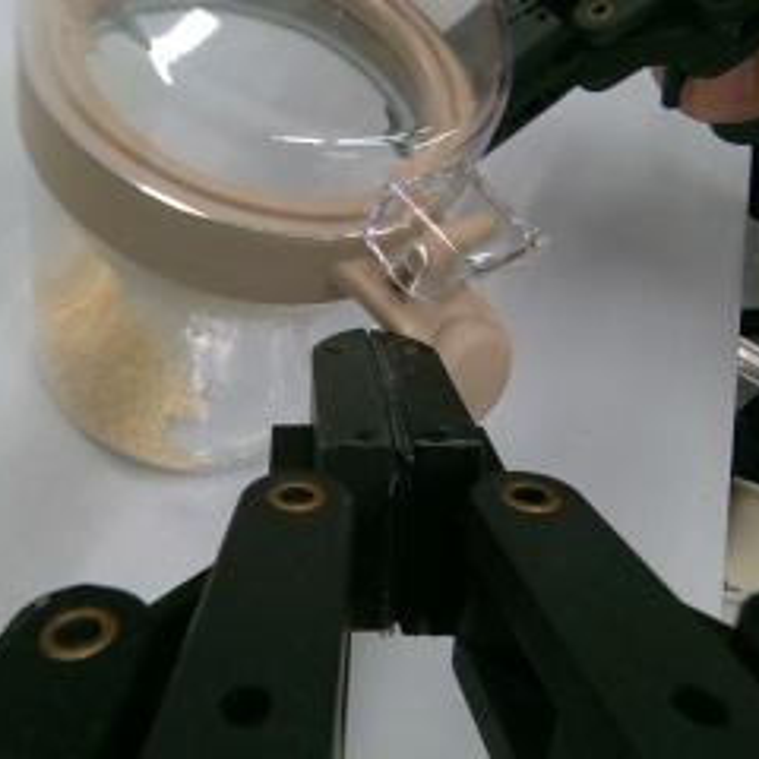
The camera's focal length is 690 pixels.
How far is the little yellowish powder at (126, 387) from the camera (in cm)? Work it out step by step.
Actual span ≈ 6.3 cm
Edges: (45, 286), (188, 464)
Span in pixels = √((188 - 45)² + (464 - 286)²) = 228 px
Depth = focal length × actual span / span in pixels = 690 × 6.3 / 228 = 19.1 cm
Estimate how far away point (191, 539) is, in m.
0.166
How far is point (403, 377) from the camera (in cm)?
9.6
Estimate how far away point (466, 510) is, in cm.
7.8
